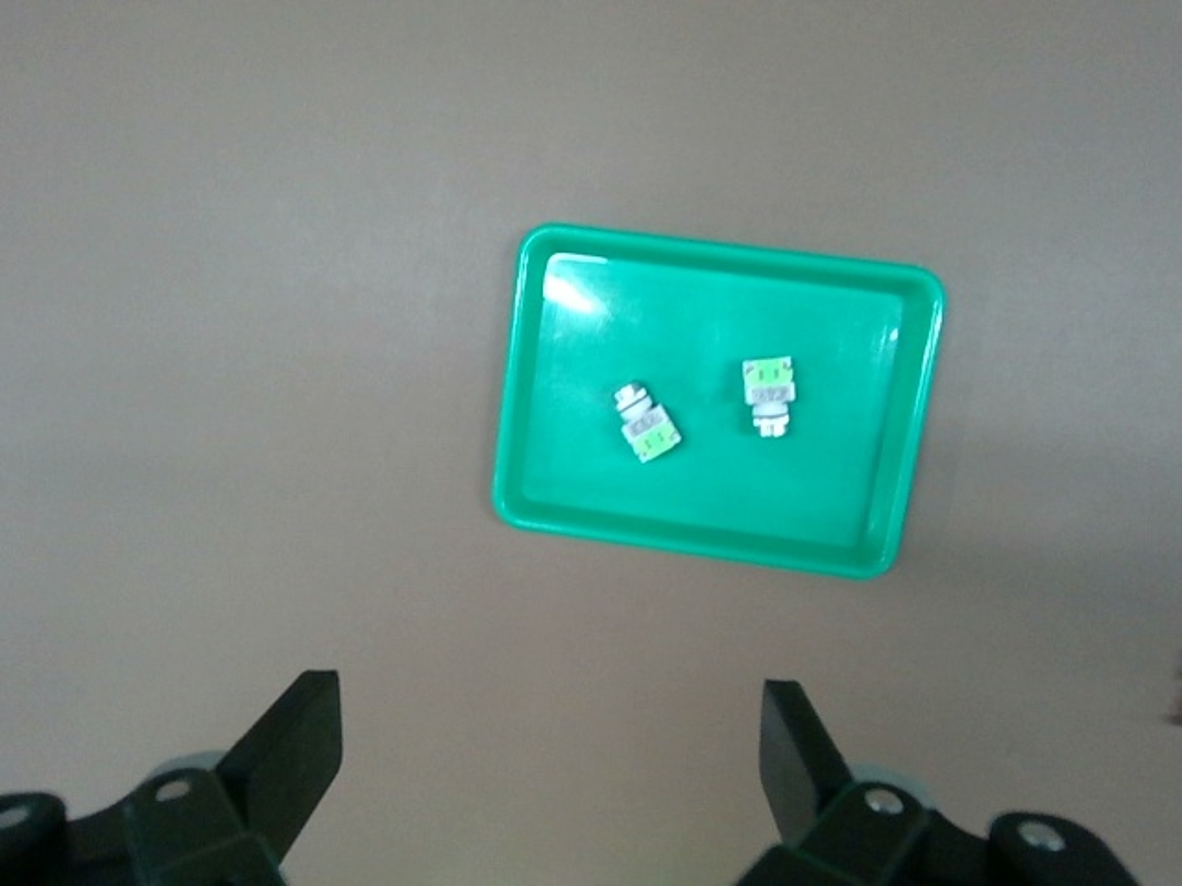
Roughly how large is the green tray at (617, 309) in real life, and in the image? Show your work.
Real span: about 33.4 cm
Edge pixels: (507, 370), (921, 427)
Apparent span = sqrt((921 - 507)^2 + (427 - 370)^2) = 418 px
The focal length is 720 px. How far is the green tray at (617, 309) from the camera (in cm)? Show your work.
Depth = focal length * real span / apparent span = 720 * 33.4 / 418 = 57.5 cm
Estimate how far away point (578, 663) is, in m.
0.643
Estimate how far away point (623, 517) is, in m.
0.616
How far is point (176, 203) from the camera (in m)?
0.614
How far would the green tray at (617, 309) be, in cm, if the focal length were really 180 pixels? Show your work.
Depth = focal length * real span / apparent span = 180 * 33.4 / 418 = 14.4 cm
